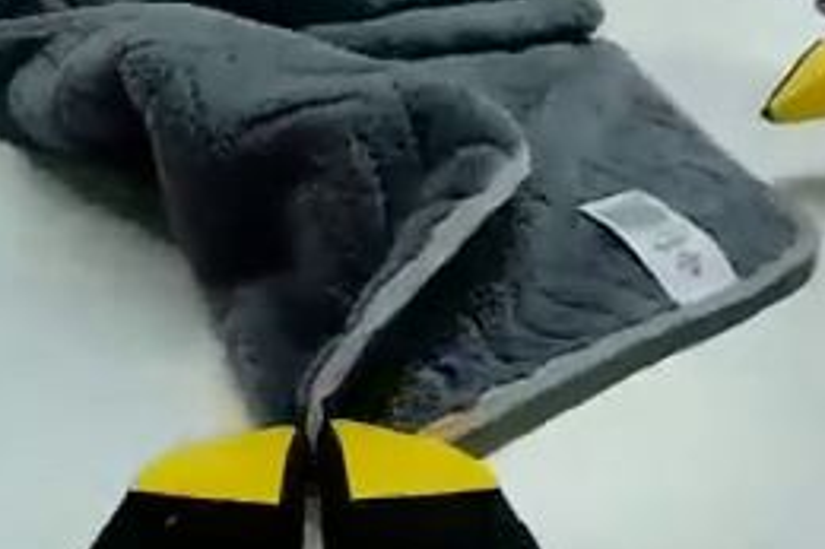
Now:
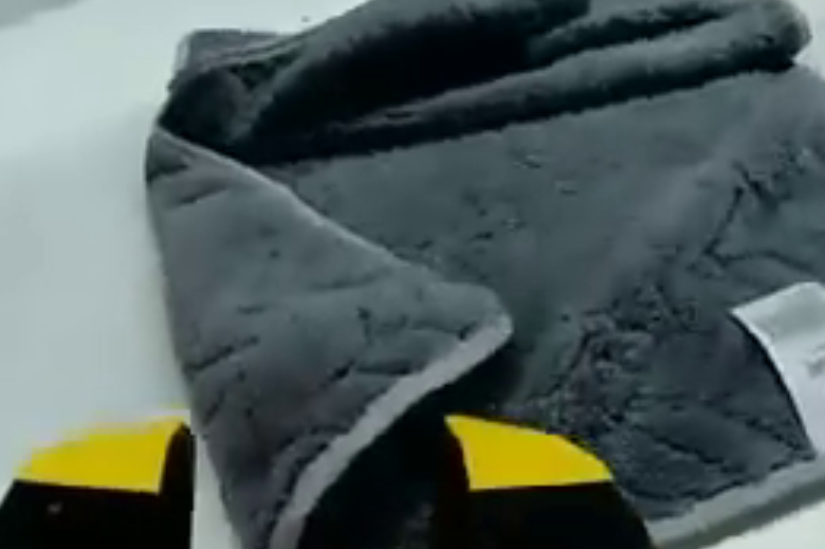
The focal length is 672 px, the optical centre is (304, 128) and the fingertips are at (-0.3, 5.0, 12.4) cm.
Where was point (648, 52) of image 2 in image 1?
[470, 15]
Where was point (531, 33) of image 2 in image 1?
out of view
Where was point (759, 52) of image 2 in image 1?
[570, 27]
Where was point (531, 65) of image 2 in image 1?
[368, 14]
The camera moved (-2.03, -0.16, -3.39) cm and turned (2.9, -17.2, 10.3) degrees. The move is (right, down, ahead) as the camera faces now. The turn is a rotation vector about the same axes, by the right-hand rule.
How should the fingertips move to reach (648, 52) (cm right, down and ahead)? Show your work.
Same point in image 1: (470, 15)
Lens distortion: too large to triangulate
Depth ~ 28.2 cm
Right of the camera ~ 16.1 cm
Down from the camera ~ -3.6 cm
Offset = (right, down, depth) - fingertips = (16.1, -3.6, 28.2) - (-0.3, 5.0, 12.4) = (16.4, -8.6, 15.8) cm
If I closed now, would that point be between the fingertips? no
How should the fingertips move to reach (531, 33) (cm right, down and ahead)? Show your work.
Same point in image 1: out of view, so can't triangulate
Depth ~ 30.3 cm
Right of the camera ~ 10.8 cm
Down from the camera ~ -4.5 cm
Offset = (right, down, depth) - fingertips = (10.8, -4.5, 30.3) - (-0.3, 5.0, 12.4) = (11.1, -9.5, 17.9) cm
If I closed now, would that point be between the fingertips? no
